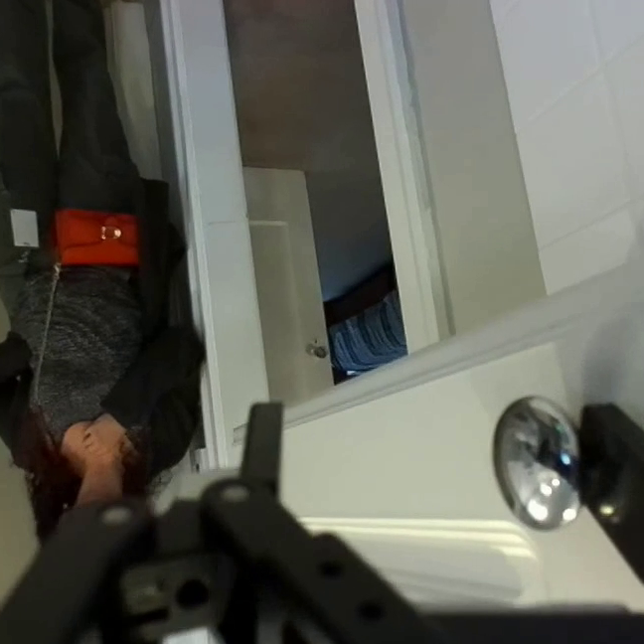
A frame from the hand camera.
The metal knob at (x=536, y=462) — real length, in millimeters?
32 millimeters
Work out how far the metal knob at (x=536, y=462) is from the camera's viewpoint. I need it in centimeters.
17.5 centimeters
